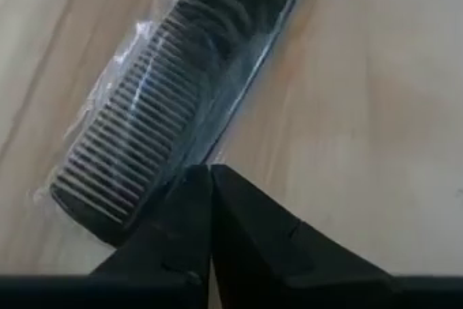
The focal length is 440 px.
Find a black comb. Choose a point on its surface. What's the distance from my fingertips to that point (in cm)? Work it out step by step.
Where the fingertips would meet: at (215, 186), depth ≈ 11.0 cm
Black comb: at (151, 132), depth ≈ 10.9 cm
Forward = object depth - fingertip depth = 10.9 - 11.0 = -0.1 cm
Right of the fingertips ≈ -1.6 cm
Down from the fingertips ≈ -1.3 cm
Straight-line distance = √(forward² + right² + down²) = √((-0.1)² + (-1.6)² + (-1.3)²) = 2.1 cm
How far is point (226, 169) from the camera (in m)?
0.10
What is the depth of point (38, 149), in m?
0.12
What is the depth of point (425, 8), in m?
0.13
